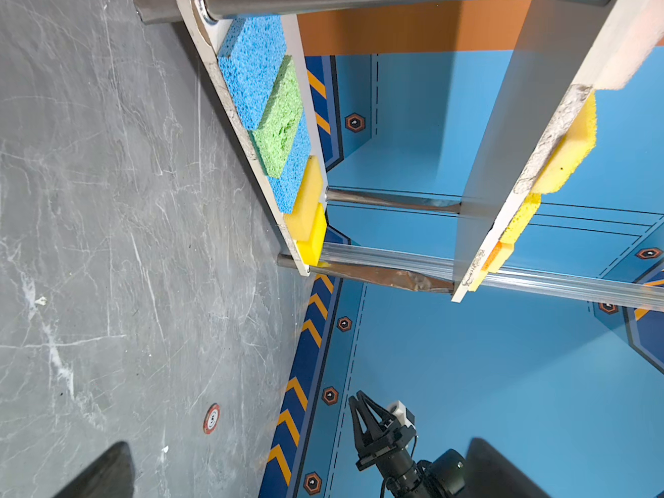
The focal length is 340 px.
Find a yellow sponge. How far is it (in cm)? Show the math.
Pixel: (300, 219)
Endpoints: (293, 238), (317, 158)
Apparent size = sqrt((317 - 293)^2 + (238 - 158)^2) = 84 px
True size: about 12.4 cm
Depth = focal length * true size / apparent size = 340 * 12.4 / 84 = 50.2 cm
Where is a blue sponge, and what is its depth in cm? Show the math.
Pixel: (287, 184)
Endpoints: (277, 204), (305, 115)
Apparent size = sqrt((305 - 277)^2 + (204 - 115)^2) = 93 px
True size: about 12.8 cm
Depth = focal length * true size / apparent size = 340 * 12.8 / 93 = 46.8 cm
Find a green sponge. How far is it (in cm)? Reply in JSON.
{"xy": [273, 136], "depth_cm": 37.9}
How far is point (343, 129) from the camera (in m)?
0.74
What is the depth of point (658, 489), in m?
0.71
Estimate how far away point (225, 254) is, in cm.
48.2
